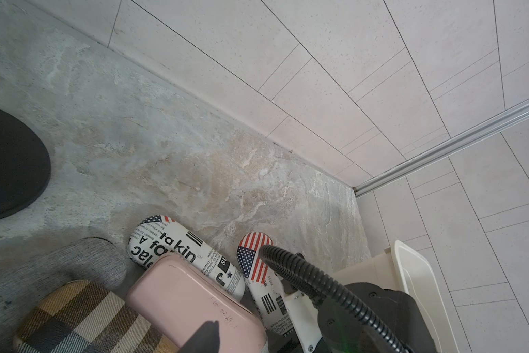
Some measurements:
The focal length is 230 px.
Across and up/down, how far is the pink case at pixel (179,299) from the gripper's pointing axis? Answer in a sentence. In gripper coordinates, pointing the fingers straight at the pink case at pixel (179,299) calls for a shift of 120 millimeters to the left and 112 millimeters down.
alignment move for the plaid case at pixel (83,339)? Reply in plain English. 160 millimeters to the left and 81 millimeters down, then it's aligned.
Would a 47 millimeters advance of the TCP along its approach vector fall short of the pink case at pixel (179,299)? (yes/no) yes
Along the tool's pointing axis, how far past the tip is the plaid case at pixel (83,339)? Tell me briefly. Estimated 48 millimeters.
